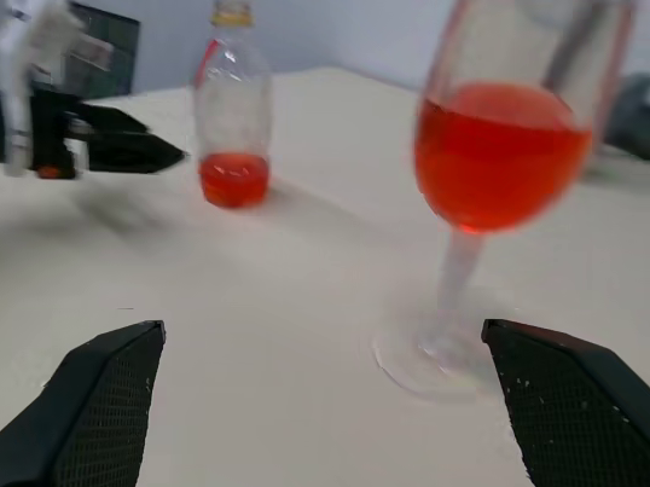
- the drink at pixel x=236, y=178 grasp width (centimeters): 5.8
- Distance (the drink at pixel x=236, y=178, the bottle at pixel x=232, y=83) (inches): 3.0
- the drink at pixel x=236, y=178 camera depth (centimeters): 39.9
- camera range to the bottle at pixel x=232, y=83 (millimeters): 351
